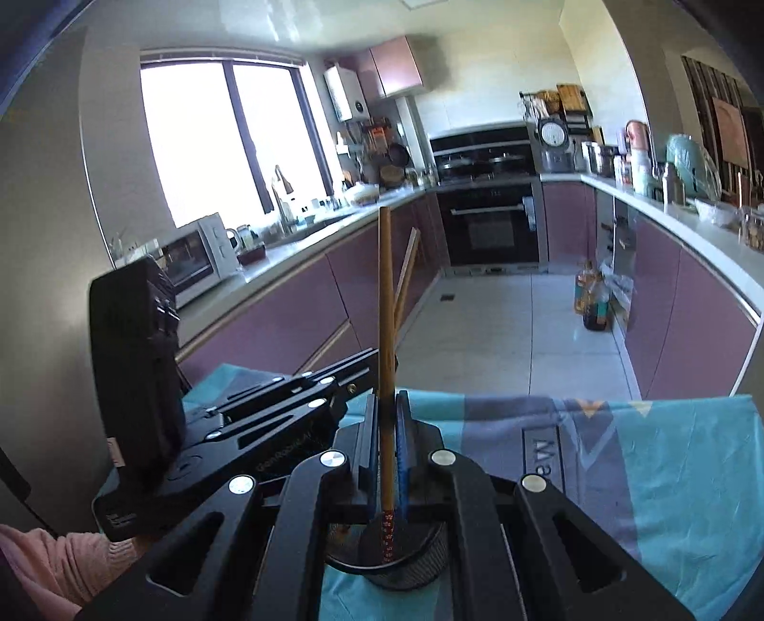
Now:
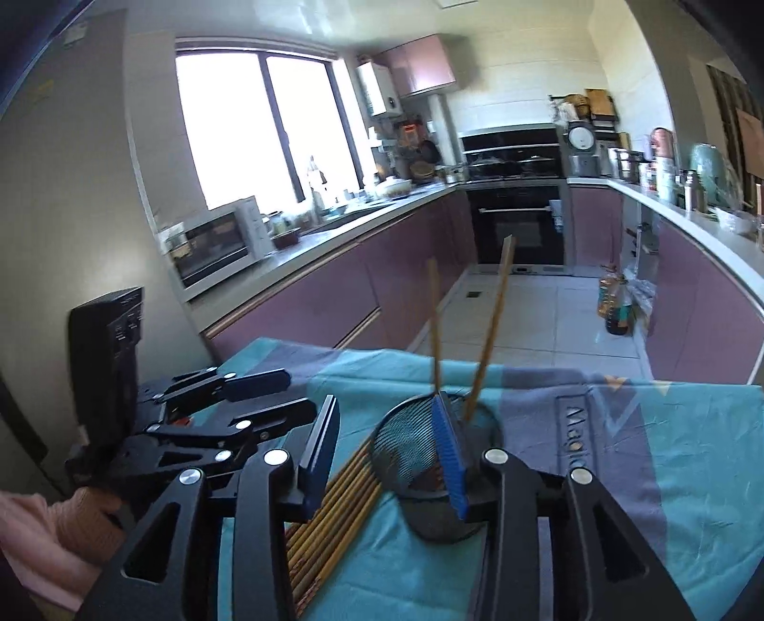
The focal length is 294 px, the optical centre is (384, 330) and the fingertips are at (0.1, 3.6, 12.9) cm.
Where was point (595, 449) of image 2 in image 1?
[566, 485]
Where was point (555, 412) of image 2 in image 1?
[522, 447]
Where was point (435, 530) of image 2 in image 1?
[392, 578]
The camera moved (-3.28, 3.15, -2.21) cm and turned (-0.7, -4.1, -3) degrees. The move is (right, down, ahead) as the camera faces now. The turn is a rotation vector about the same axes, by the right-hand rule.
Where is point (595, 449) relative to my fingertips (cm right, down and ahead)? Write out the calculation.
Same point in image 1: (566, 485)
Lens distortion: too large to triangulate
Depth ≈ 20.5 cm
Right of the camera ≈ 19.8 cm
Down from the camera ≈ 11.1 cm
Offset = (right, down, depth) - fingertips = (19.8, 11.1, 20.5) - (0.1, 3.6, 12.9) = (19.7, 7.5, 7.6) cm
Between the fingers? no
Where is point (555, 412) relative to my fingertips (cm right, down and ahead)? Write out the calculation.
Same point in image 1: (522, 447)
Lens distortion: too large to triangulate
Depth ≈ 25.8 cm
Right of the camera ≈ 17.7 cm
Down from the camera ≈ 8.5 cm
Offset = (right, down, depth) - fingertips = (17.7, 8.5, 25.8) - (0.1, 3.6, 12.9) = (17.6, 4.9, 12.9) cm
Between the fingers? no
